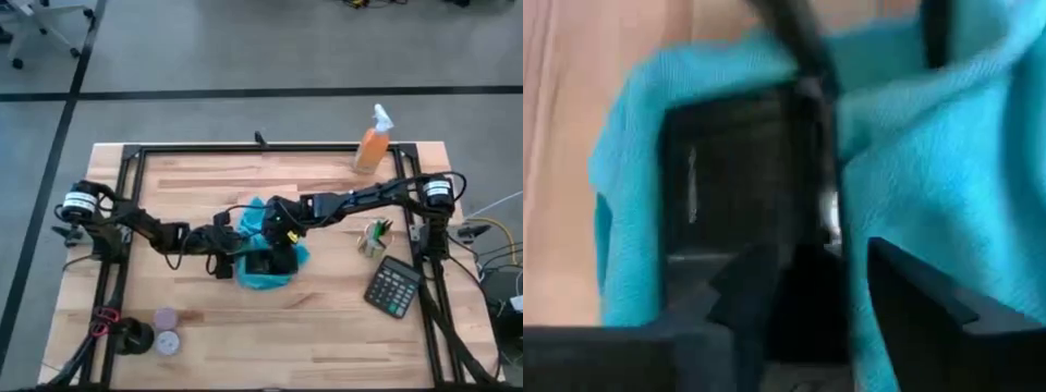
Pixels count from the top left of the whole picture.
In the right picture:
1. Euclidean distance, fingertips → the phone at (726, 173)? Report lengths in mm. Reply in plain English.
Straight-line range from the fingertips to the phone at (726, 173): 49 millimeters.
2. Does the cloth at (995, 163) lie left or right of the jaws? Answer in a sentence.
For alignment with the cloth at (995, 163), the direction of travel is right.
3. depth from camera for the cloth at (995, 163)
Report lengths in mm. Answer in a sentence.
The photo places the cloth at (995, 163) at a depth of 117 millimeters.
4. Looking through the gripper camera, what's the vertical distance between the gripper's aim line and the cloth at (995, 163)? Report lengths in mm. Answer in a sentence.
To line the gripper up with the cloth at (995, 163) in its own frame, it must move 25 millimeters up.
